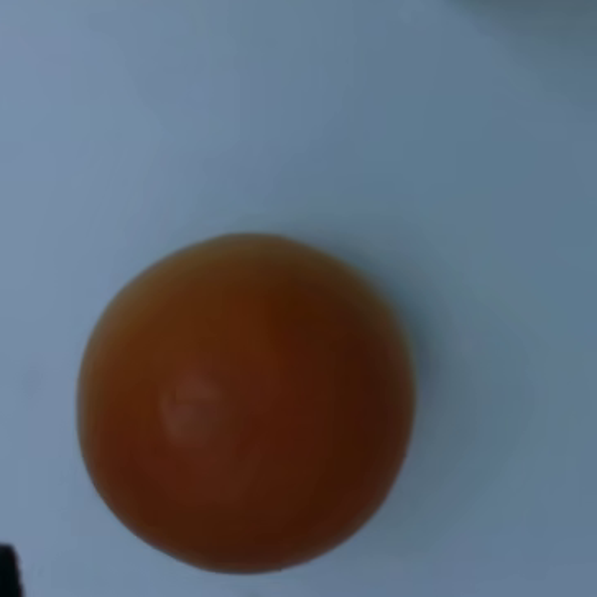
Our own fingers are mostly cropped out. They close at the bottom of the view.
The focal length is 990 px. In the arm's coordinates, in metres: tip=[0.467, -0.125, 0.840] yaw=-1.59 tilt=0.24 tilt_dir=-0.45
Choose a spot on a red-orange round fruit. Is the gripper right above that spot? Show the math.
Red-orange round fruit: at (249, 390)
Going straight down, the gripper lands at: (372, 437)
Offset right in the picture ≈ -0.022 m
Offset up in the picture ≈ 0.011 m
Picture right, in the arm's axes = (cos(yaw), sin(yaw)) = (cos(-1.59), sin(-1.59)) = (-0.019, -1.000)
Picture up, in the arm's axes = (-sin(yaw), cos(yaw)) = (1.000, -0.019)
Move = offset right × picture right + offset up × picture up = -0.022 × (-0.019, -1.000) + 0.011 × (1.000, -0.019) = (0.011, 0.022) m
Target = tip + move = (0.467, -0.125) + (0.011, 0.022) = (0.478, -0.103) m
Length of the move = √(0.011² + 0.022²) = 0.025 m
Lined up (within 0.02 m)? 0.025 ≥ 0.02, so no
